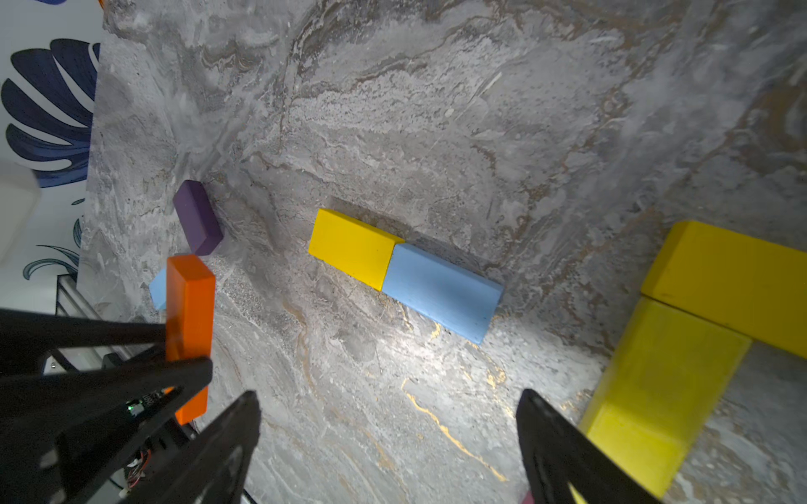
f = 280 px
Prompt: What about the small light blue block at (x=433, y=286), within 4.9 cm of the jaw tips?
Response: Nope.

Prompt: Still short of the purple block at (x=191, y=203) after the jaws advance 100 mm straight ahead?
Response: Yep.

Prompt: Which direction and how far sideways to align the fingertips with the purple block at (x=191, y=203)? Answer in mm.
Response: Something like 182 mm to the left.

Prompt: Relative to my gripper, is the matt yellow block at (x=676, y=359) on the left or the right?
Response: Right, I think.

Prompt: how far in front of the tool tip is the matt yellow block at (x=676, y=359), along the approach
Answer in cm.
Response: Something like 1.6 cm.

